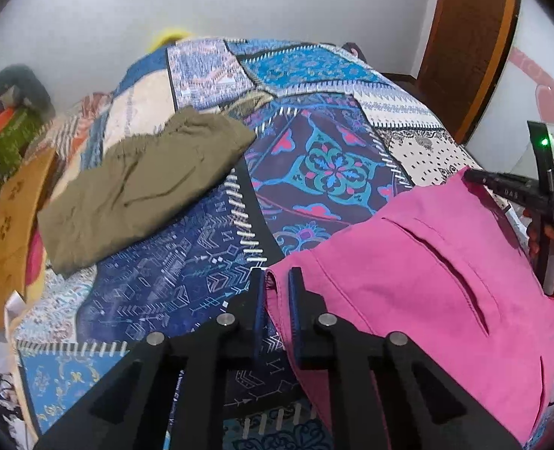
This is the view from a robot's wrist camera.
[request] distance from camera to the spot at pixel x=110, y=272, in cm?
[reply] approximately 19.4 cm
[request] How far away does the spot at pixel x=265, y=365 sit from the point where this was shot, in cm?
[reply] approximately 11.4 cm
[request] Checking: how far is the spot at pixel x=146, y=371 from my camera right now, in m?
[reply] approximately 0.050 m
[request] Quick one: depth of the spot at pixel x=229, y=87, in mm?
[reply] approximately 410 mm
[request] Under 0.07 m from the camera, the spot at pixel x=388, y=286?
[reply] nope
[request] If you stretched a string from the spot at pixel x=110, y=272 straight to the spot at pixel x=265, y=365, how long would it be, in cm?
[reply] approximately 18.9 cm
